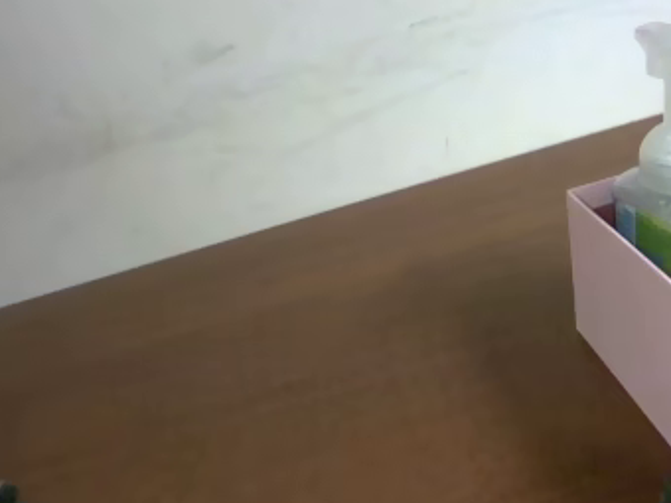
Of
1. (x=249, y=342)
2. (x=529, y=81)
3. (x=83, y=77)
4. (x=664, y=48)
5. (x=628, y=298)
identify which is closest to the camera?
(x=664, y=48)

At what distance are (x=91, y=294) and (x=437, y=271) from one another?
0.334 metres

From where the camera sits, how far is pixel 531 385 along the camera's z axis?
0.351 meters

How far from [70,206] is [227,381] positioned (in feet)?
0.924

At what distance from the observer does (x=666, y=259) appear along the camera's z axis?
285 millimetres

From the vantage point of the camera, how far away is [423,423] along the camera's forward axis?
347mm

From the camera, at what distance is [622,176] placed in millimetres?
319

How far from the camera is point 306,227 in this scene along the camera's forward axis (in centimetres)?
61.4

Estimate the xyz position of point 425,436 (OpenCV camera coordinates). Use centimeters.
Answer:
(4.8, 10.0, 33.8)

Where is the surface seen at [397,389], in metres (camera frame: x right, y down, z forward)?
(0.037, 0.083, 0.378)

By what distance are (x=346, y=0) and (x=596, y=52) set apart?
0.779 feet

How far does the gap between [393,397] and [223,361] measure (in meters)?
0.139

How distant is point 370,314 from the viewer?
0.457m

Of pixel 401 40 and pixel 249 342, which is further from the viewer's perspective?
pixel 401 40

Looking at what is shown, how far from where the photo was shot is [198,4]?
0.543m

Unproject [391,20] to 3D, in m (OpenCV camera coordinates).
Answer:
(0.049, -0.199, 0.566)

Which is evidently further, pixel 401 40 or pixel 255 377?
pixel 401 40

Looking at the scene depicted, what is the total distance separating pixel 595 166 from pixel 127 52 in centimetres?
41.6

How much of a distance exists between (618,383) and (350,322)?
185mm

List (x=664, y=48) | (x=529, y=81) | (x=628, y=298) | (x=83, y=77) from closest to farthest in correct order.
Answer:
(x=664, y=48) < (x=628, y=298) < (x=83, y=77) < (x=529, y=81)

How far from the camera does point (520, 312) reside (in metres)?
0.410

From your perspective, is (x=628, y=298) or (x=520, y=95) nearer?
(x=628, y=298)

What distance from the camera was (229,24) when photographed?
0.553m
